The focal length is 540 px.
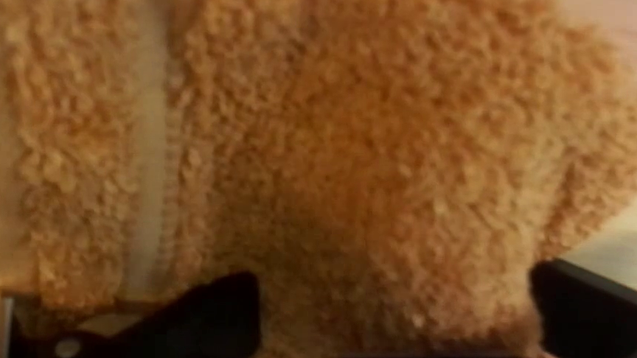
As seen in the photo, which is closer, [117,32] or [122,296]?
[117,32]

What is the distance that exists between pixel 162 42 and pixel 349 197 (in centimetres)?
4.5

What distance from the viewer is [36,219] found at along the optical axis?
0.103m

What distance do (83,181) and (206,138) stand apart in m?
0.025

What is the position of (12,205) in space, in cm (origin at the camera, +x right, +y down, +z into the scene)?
(-6.0, 0.5, 10.1)

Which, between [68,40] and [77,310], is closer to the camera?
[68,40]

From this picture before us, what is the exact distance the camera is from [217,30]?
0.095 meters

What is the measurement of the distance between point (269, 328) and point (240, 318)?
0.011 m

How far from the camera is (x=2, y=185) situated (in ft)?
0.324

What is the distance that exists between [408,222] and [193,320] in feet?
0.148

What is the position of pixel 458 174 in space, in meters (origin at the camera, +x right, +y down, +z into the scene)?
(0.025, -0.001, 0.102)

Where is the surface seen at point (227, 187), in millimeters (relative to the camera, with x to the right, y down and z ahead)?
(-19, 2, 112)

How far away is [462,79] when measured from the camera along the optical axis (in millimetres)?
99

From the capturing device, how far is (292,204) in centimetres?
11.0

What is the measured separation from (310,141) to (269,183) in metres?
0.013

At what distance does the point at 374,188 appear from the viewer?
0.104 m

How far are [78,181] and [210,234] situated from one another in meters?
0.030

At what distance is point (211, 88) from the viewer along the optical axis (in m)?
0.100

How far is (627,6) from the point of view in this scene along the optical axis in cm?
11.8

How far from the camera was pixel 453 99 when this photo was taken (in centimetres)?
9.9
